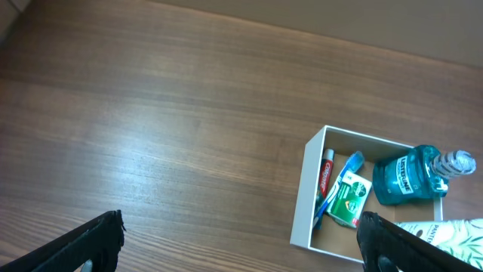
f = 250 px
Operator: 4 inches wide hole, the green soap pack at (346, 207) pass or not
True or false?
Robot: true
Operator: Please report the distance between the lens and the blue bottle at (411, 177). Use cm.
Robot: 36.3 centimetres
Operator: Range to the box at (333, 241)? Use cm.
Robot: 42.5 centimetres
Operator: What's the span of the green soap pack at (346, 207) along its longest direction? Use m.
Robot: 0.093 metres
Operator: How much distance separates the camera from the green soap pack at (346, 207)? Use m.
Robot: 0.417 metres
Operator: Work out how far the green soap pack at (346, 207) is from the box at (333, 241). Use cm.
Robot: 6.5 centimetres
